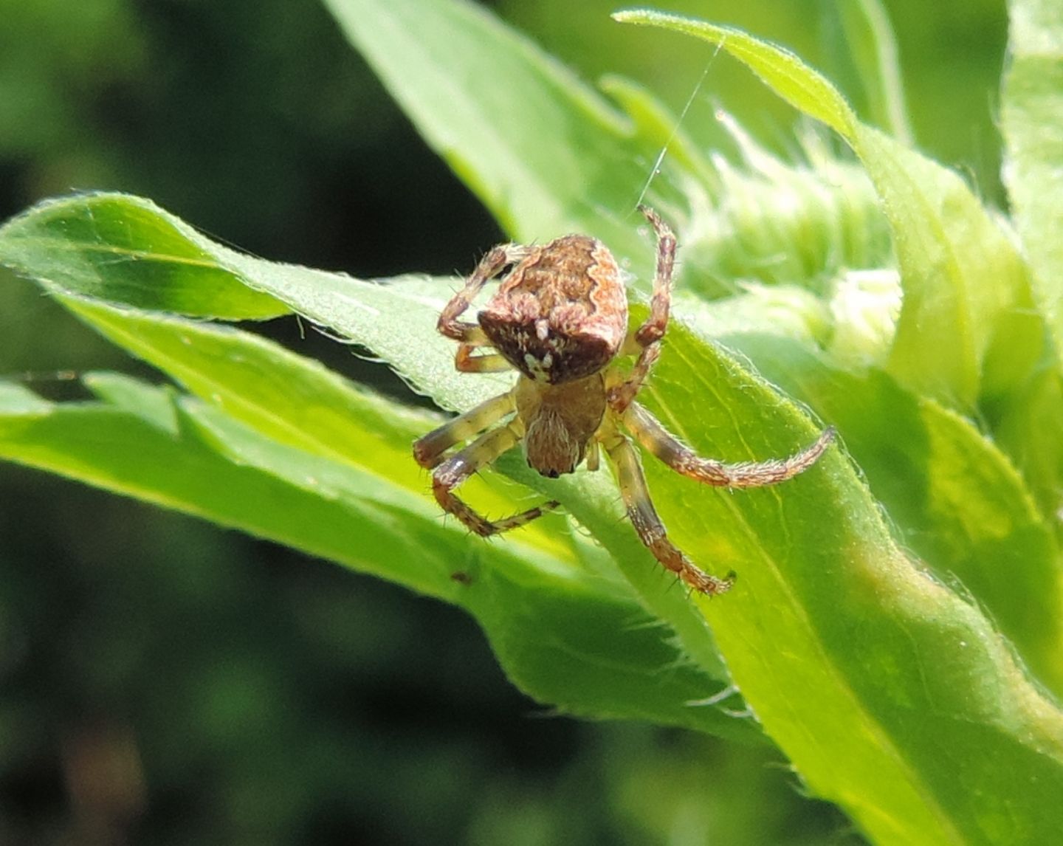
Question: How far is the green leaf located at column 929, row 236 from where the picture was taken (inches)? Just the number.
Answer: 2.1

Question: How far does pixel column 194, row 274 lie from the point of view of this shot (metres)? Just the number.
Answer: 0.053

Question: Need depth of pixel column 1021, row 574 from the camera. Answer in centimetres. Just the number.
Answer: 5.5

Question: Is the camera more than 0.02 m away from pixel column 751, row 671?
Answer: yep

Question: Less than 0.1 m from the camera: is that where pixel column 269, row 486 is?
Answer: yep

